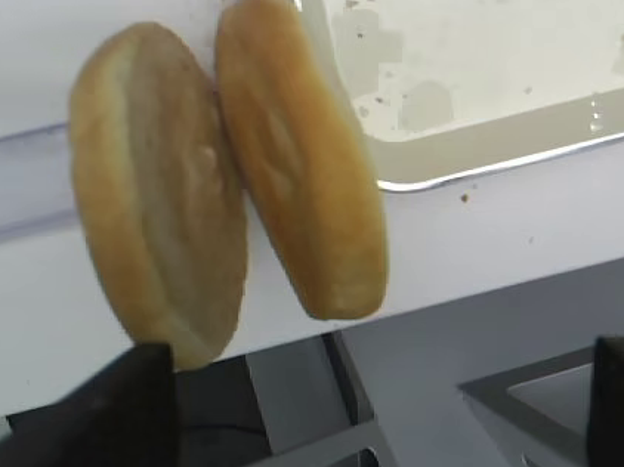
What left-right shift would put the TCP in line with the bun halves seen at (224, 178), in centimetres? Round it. 5 centimetres left
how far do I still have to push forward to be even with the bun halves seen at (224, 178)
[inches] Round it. 4 inches
